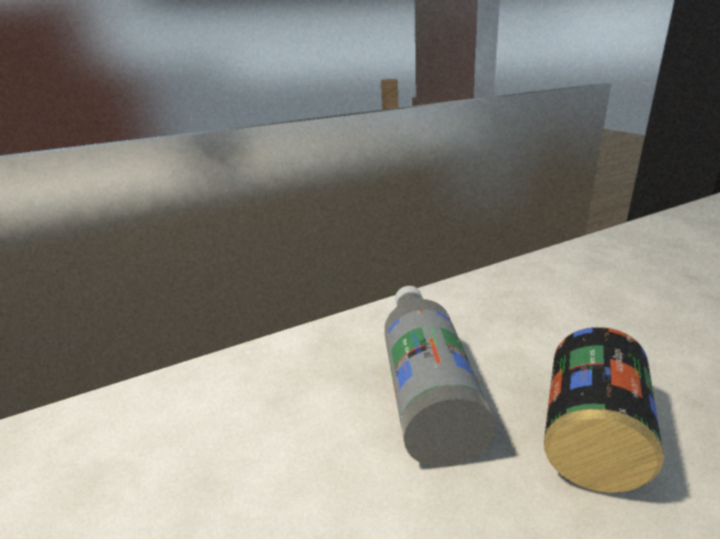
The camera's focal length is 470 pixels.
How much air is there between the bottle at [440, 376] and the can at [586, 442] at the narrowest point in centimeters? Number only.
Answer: 3
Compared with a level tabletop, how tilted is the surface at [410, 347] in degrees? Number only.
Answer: 31
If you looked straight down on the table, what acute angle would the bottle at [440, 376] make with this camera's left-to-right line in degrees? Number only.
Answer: 87
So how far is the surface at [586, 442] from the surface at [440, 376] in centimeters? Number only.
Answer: 11
